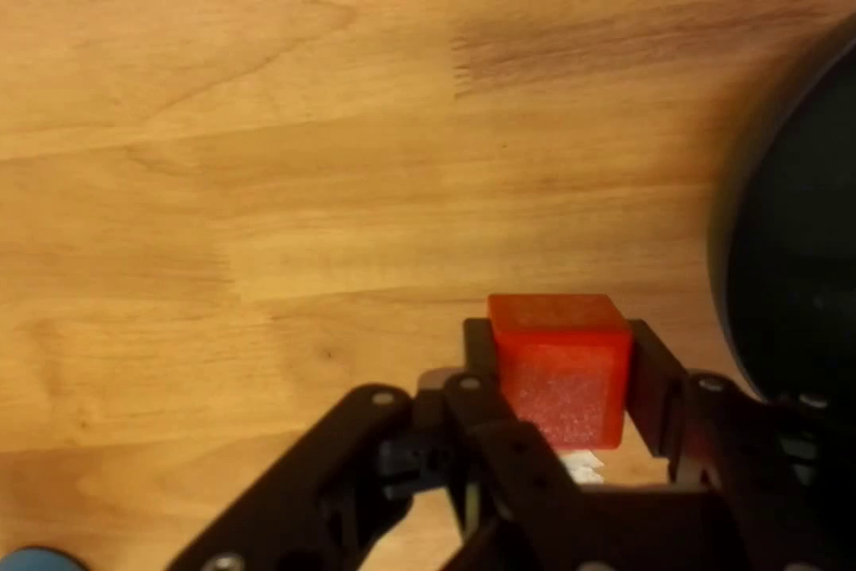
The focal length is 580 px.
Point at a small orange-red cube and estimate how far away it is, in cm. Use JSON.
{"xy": [562, 334], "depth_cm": 15.0}
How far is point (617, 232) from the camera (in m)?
0.249
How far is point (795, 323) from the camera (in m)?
0.248
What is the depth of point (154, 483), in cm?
32.6
